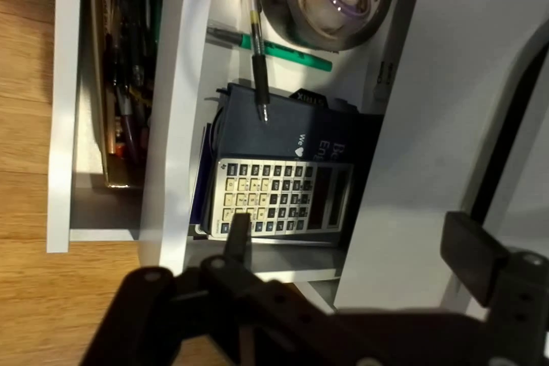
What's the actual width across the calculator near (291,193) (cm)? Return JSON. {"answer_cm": 7.0}
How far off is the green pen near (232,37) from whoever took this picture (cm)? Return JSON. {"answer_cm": 30.1}
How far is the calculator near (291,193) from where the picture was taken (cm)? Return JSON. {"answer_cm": 33.6}
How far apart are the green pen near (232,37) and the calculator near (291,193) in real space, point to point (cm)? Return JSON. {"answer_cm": 14.1}
